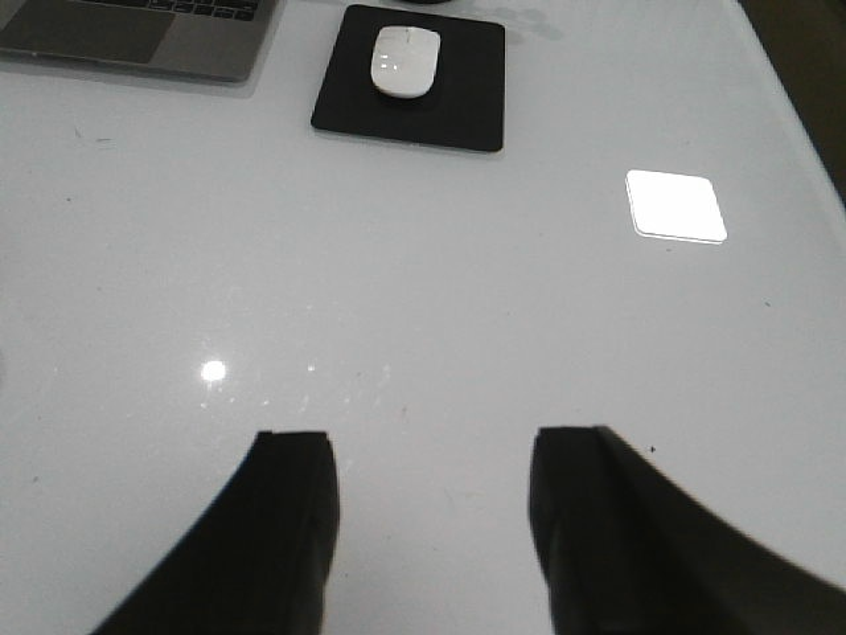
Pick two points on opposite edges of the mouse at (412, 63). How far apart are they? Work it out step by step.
Real size ≈ 5.6 cm
Edges: (373, 56), (435, 67)
Apparent size = sqrt((435 - 373)^2 + (67 - 56)^2) = 63 px
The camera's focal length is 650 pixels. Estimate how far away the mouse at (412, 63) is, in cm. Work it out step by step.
Depth = focal length * real size / apparent size = 650 * 5.6 / 63 = 57.8 cm
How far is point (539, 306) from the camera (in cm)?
45.0
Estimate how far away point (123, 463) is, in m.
0.355
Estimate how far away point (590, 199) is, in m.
0.523
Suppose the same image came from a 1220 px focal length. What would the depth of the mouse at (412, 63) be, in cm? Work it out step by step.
Depth = focal length * real size / apparent size = 1220 * 5.6 / 63 = 108.4 cm
